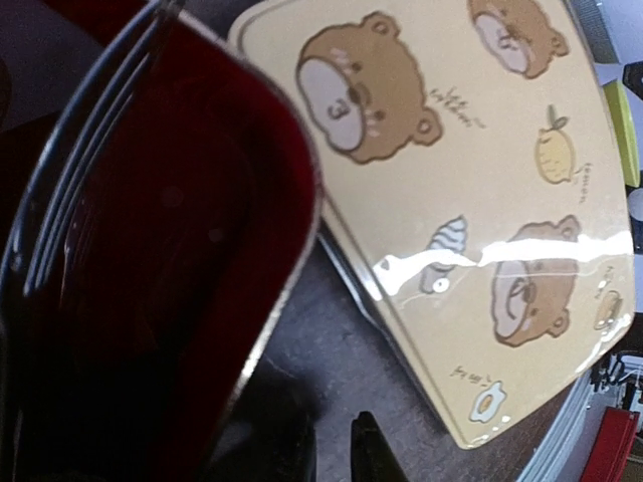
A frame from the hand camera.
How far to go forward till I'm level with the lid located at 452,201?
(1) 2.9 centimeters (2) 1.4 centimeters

(1) 2.9 centimeters

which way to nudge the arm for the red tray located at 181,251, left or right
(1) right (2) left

(2) left

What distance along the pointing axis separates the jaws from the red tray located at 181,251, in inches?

0.2 inches

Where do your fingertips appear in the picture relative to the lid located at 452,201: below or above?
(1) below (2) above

(1) below

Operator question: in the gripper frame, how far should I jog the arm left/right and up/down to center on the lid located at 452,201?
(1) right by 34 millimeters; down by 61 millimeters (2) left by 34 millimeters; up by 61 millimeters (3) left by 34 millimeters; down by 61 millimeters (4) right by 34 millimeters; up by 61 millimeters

(4) right by 34 millimeters; up by 61 millimeters

